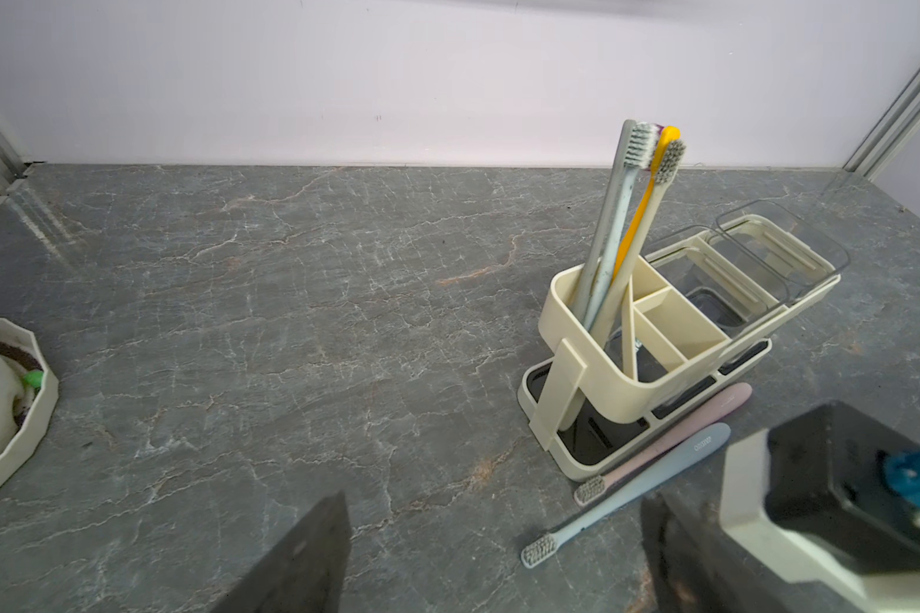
what's the forward distance to the yellow brush from the fingertips along the tool axis
Reply in plain English. -> The approach-axis offset between the TCP and the yellow brush is 165 mm.
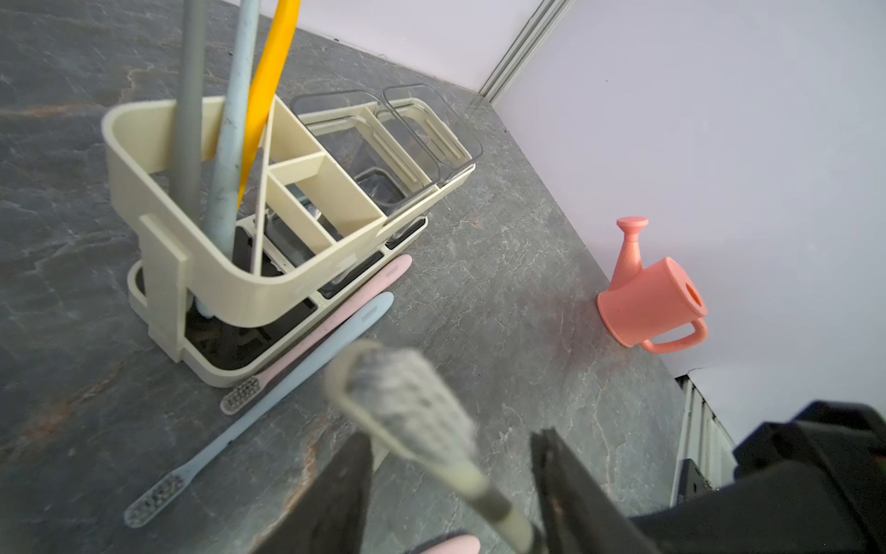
what's the forward distance to the toothbrush at <167, 489> from the fingertips along the tool axis
Reply in plain English. -> The approach-axis offset between the TCP and the toothbrush at <167, 489> is 25 mm.
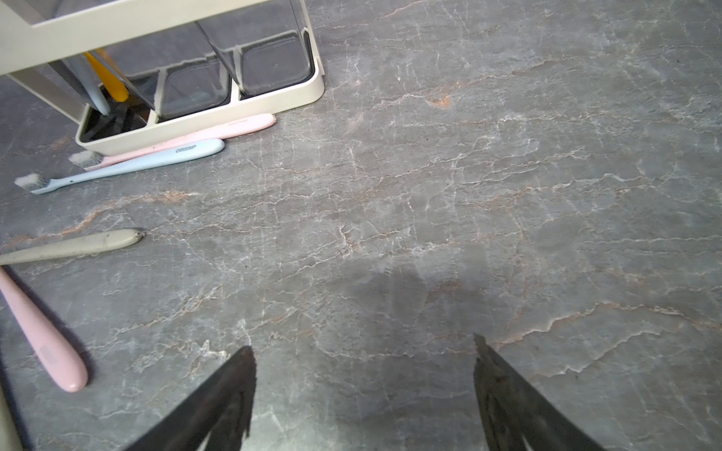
what's the forward distance to the beige toothbrush at <111, 240> from the fingertips along the tool axis
Reply in plain English. -> The approach-axis offset between the TCP and the beige toothbrush at <111, 240> is 104 mm.
